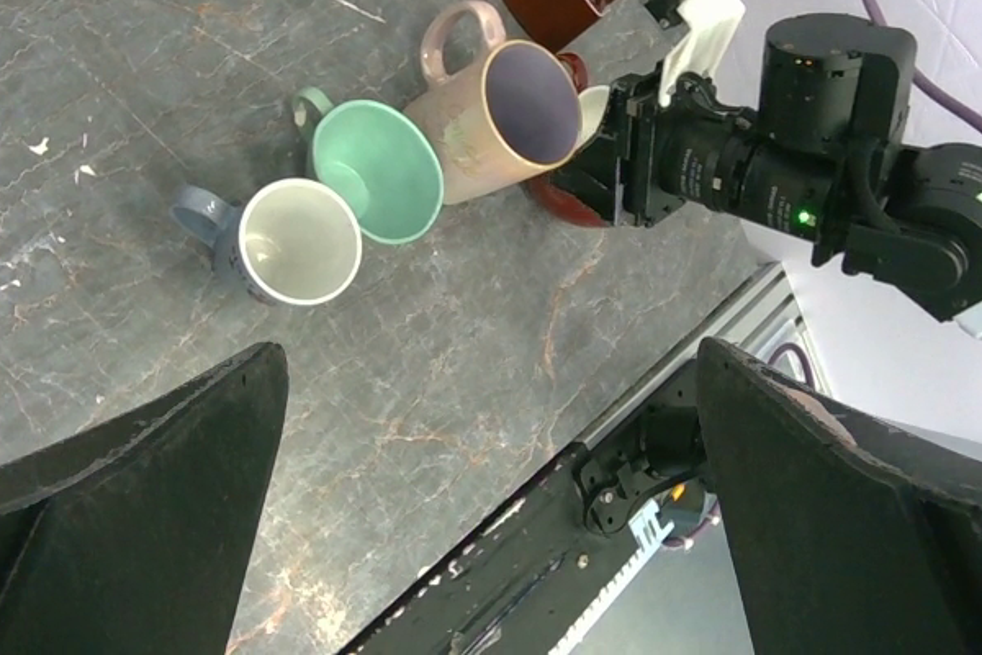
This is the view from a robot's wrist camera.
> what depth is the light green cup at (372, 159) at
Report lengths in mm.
489 mm
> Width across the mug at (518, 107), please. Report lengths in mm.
104 mm
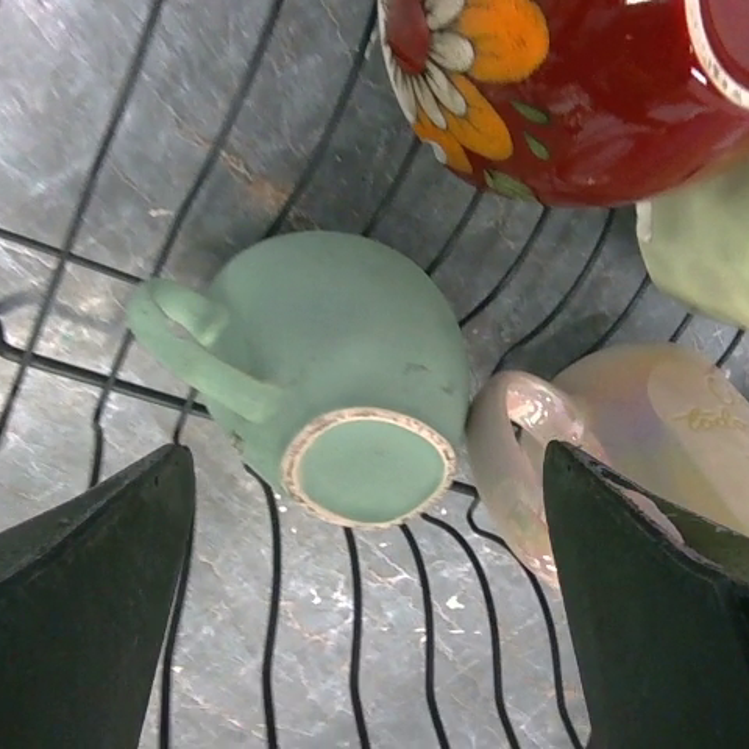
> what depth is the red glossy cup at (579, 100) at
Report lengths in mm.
143 mm
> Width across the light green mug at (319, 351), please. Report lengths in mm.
91 mm
